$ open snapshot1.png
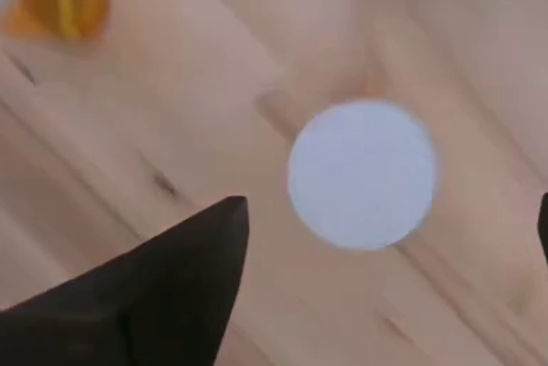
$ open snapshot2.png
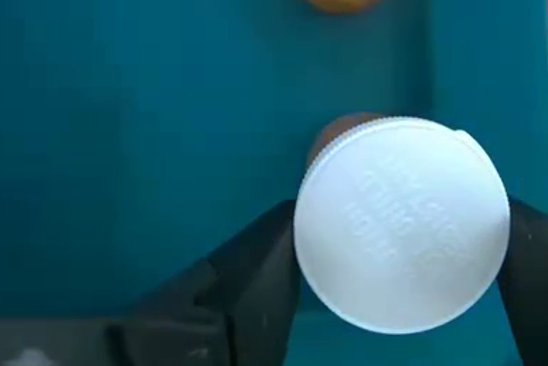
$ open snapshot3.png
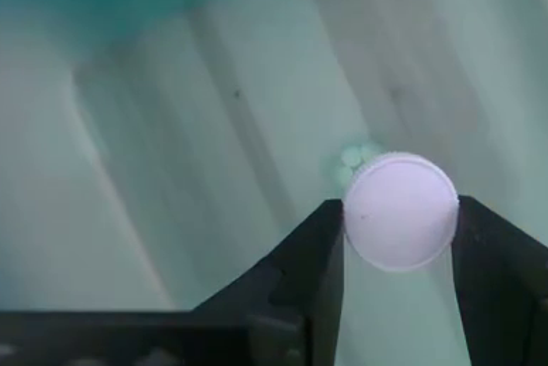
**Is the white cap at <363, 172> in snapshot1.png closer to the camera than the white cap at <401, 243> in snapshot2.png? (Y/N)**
N

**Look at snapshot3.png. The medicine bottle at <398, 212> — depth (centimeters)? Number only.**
9.8

